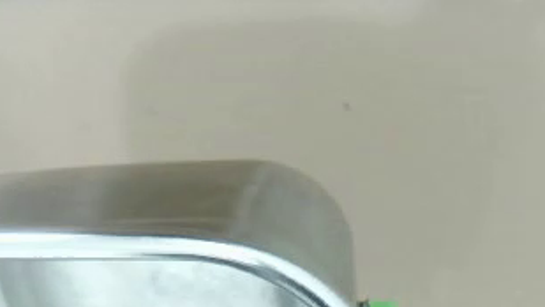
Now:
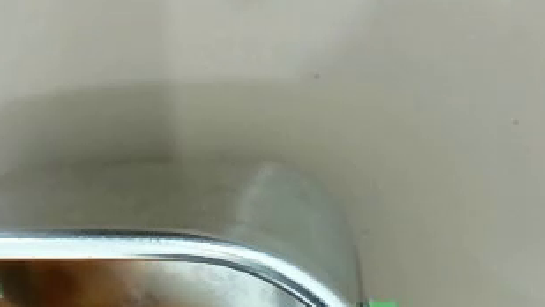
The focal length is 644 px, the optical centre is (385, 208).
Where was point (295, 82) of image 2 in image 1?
out of view
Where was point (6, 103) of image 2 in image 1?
out of view
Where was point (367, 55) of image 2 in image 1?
out of view
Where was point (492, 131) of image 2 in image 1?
out of view
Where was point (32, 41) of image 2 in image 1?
out of view
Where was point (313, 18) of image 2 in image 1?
out of view
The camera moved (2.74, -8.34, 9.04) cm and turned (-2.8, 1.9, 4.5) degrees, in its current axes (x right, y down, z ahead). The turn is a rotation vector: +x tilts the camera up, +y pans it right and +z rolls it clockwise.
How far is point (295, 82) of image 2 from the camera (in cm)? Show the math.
Same point in image 1: out of view, so can't triangulate
Estimated depth ≈ 14.6 cm
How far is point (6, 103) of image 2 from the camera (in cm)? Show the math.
Same point in image 1: out of view, so can't triangulate
Estimated depth ≈ 15.1 cm
